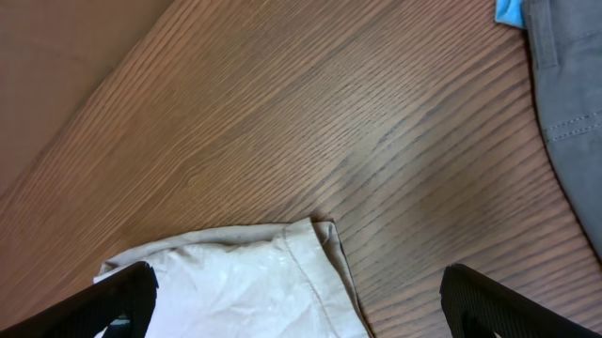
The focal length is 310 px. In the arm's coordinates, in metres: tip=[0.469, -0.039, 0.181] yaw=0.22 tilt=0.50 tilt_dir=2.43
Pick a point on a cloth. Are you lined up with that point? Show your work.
Cloth: pixel (256, 282)
Going straight down, the gripper lands at: (364, 200)
Offset right in the picture ≈ -0.107 m
Offset up in the picture ≈ -0.088 m
Picture right, in the arm's axes = (cos(yaw), sin(yaw)) = (cos(0.22), sin(0.22)) = (0.976, 0.218)
Picture up, in the arm's axes = (-sin(yaw), cos(yaw)) = (-0.218, 0.976)
Move = offset right × picture right + offset up × picture up = -0.107 × (0.976, 0.218) + (-0.088) × (-0.218, 0.976) = (-0.085, -0.109) m
Target = tip + move = (0.469, -0.039) + (-0.085, -0.109) = (0.384, -0.148) m
Length of the move = √((-0.085)² + (-0.109)²) = 0.138 m
Lined up (within 0.02 m)? 0.138 ≥ 0.02, so no
